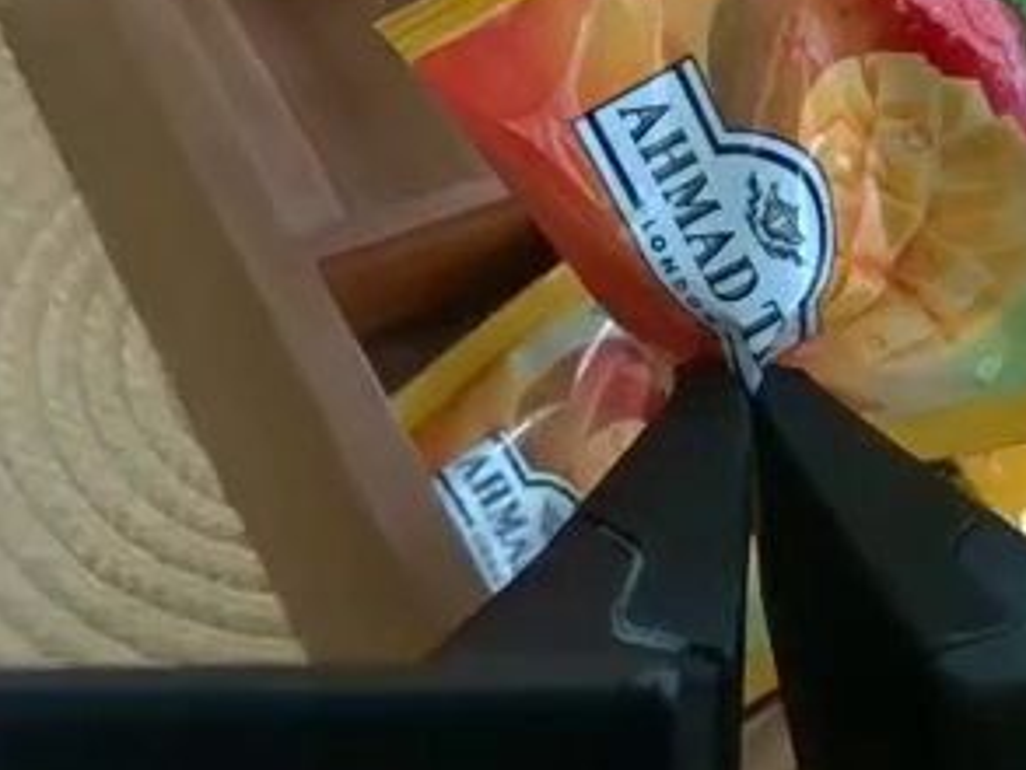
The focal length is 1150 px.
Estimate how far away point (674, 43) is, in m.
0.109
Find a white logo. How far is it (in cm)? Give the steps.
Position in the image: (716, 187)
Edge pixels: (629, 92), (817, 318)
Size in the image = √((817 − 629)² + (318 − 92)²) = 294 px
Actual size ≈ 2.9 cm
Distance from the camera = focal length × actual size ÷ size in the image = 1150 × 2.9 ÷ 294 = 11.3 cm
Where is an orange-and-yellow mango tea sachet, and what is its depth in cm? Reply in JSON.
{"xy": [919, 85], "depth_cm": 11.0}
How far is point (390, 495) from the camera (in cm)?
12.7
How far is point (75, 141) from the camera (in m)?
0.170
